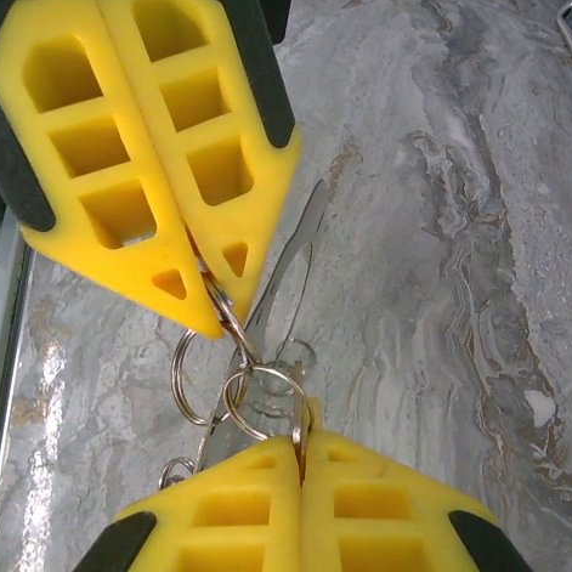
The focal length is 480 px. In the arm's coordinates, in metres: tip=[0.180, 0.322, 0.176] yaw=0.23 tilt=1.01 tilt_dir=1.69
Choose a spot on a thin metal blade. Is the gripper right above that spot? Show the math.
Thin metal blade: at (301, 238)
Spot straight below the gripper: (249, 531)
Error right in the image ≈ 0.027 m
Error up in the image ≈ 0.169 m
Image right, in the arm's axes = (cos(yaw), sin(yaw)) = (cos(0.23), sin(0.23)) = (0.974, 0.228)
Image up, in the arm's axes = (-sin(yaw), cos(yaw)) = (-0.228, 0.974)
Move = error right · image right + error up · image up = 0.027 · (0.974, 0.228) + 0.169 · (-0.228, 0.974) = (-0.012, 0.171) m
Goal = tip + move = (0.180, 0.322) + (-0.012, 0.171) = (0.168, 0.493) m
Length of the move = √((-0.012)² + 0.171²) = 0.171 m
Lined up (within 0.02 m)? 0.171 ≥ 0.02, so no
